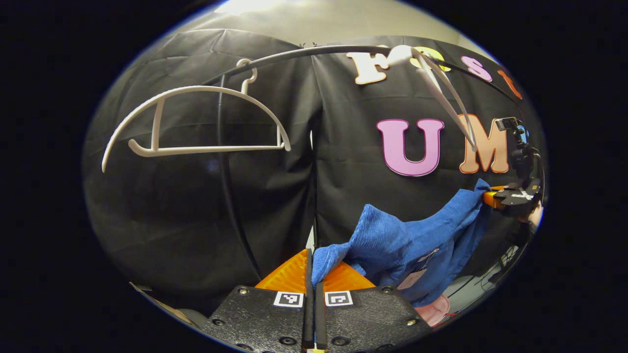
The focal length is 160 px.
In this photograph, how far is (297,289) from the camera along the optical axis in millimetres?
72

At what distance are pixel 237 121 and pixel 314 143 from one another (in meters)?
0.476

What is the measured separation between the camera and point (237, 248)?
492 millimetres

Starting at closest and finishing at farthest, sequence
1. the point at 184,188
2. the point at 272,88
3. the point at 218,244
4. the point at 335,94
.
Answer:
the point at 184,188 < the point at 218,244 < the point at 272,88 < the point at 335,94

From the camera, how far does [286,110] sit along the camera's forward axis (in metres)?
0.658

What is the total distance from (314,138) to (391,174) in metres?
0.457

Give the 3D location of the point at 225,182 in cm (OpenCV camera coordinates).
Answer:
(-14.8, 0.6, 23.0)

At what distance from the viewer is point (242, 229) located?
0.286m

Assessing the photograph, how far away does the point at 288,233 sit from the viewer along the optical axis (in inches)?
27.86

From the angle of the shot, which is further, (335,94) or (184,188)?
(335,94)

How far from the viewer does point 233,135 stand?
452 millimetres

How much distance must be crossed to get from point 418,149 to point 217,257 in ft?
3.078

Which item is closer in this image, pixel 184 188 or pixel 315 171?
pixel 184 188

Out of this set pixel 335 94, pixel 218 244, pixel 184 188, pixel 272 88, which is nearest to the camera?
pixel 184 188

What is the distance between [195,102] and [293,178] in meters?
0.535

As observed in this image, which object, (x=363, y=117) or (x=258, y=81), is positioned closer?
(x=258, y=81)

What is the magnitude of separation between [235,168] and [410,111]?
2.441 ft

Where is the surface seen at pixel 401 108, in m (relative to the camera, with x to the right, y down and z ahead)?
(0.386, -0.354, 0.557)

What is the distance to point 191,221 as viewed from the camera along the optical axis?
1.162ft

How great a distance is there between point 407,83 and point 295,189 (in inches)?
31.42

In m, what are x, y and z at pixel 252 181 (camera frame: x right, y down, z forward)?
(-0.224, 0.010, 0.538)

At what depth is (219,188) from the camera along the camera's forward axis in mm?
423

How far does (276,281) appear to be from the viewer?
0.079m
